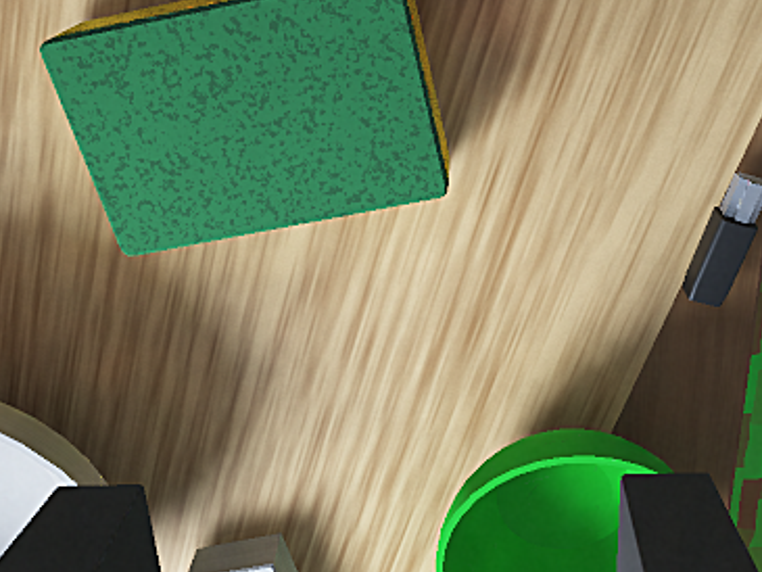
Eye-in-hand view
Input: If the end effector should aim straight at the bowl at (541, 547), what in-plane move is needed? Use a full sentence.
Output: The planar move that aligns the end effector with the bowl at (541, 547) is 36 mm right and 211 mm down.
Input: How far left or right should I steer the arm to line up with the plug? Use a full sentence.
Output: The side-to-side move that centers the gripper on the plug is 96 mm right.
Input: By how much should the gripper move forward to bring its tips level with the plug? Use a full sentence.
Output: The forward offset of the plug from the gripper's fingertips along the gripper's pointing direction is 243 mm.
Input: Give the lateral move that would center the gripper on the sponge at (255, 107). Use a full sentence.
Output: The left/right displacement of the sponge at (255, 107) relative to the tool tip is 61 mm left.
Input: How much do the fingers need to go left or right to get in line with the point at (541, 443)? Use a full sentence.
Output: For the fingers to line up with the point at (541, 443), the hand should shift 31 mm right.
